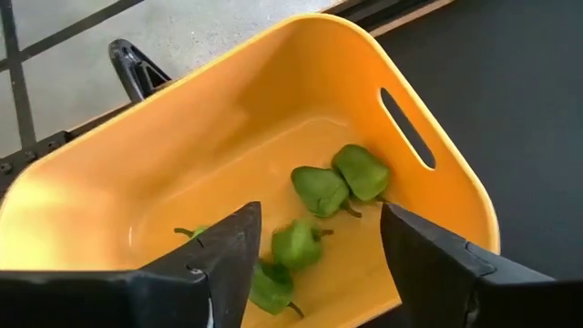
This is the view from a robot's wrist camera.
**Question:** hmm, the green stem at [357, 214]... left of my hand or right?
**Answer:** Right

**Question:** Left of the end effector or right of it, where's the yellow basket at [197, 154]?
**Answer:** Left

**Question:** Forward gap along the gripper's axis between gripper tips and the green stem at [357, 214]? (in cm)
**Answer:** 7.2 cm

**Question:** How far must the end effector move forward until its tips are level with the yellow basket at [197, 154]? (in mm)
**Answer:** 96 mm

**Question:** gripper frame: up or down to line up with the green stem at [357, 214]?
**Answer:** Down

